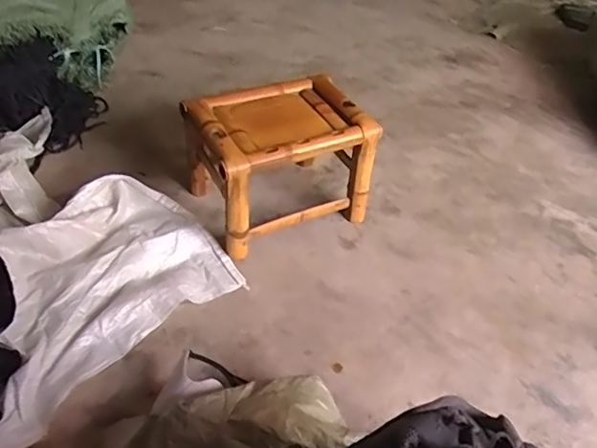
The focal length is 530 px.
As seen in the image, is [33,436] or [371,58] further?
[371,58]

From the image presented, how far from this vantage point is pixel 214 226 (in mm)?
1278

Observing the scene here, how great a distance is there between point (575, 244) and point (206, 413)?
3.267 ft

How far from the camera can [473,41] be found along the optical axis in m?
2.274

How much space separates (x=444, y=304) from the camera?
114.7 cm

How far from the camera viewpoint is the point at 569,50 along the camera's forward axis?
217.1cm

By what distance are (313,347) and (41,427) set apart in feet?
1.604

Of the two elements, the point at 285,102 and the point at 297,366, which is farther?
the point at 285,102

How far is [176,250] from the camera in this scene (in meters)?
1.164

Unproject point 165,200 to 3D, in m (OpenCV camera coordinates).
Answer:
(-0.317, -0.056, 1.273)

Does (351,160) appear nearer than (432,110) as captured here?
Yes

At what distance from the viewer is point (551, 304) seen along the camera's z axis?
116.3 cm

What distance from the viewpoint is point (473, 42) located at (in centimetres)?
226.0

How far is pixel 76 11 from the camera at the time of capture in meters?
1.638

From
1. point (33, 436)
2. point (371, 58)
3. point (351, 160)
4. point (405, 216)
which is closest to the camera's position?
point (33, 436)

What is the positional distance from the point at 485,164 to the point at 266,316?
0.848m

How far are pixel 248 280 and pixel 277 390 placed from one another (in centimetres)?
37.1

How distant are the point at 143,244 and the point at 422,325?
0.603 meters

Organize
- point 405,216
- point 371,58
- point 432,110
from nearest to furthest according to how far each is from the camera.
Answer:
1. point 405,216
2. point 432,110
3. point 371,58

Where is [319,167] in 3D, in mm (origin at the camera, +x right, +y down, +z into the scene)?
(56, -156, 1459)

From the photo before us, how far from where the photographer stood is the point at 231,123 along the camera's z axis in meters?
1.179

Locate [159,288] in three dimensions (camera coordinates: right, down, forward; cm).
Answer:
(-27.5, 12.7, 105.1)

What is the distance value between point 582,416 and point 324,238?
613 mm
